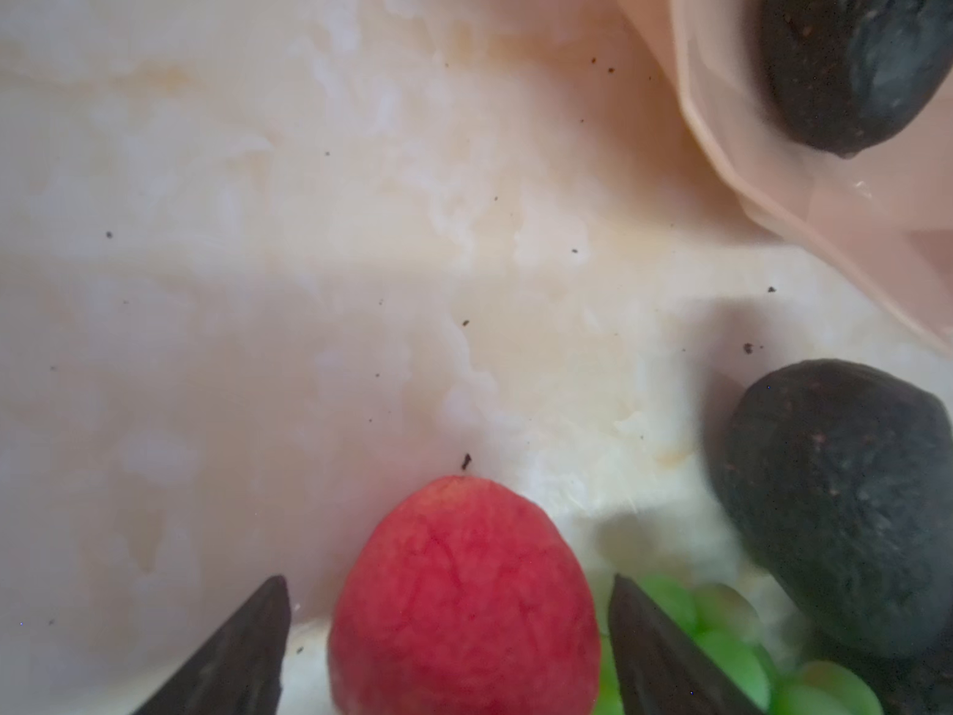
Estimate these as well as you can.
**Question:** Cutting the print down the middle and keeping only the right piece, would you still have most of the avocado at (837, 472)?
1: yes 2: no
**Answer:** 1

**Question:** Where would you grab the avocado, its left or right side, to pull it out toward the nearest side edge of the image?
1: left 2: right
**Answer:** 2

